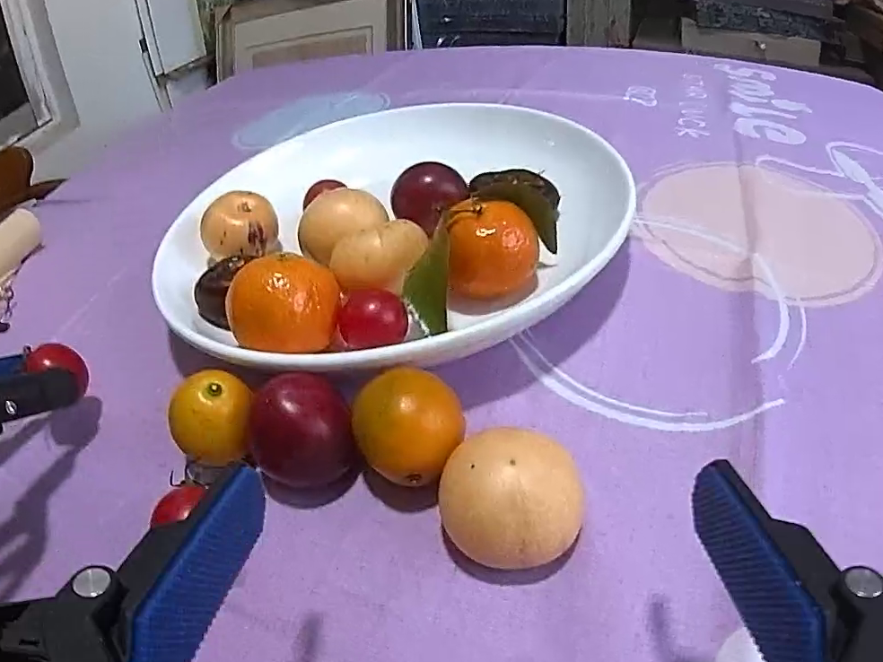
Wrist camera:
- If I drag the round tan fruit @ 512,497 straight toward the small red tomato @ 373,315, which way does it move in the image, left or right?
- left
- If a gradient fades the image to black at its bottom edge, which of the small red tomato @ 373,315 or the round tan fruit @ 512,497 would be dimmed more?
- the round tan fruit
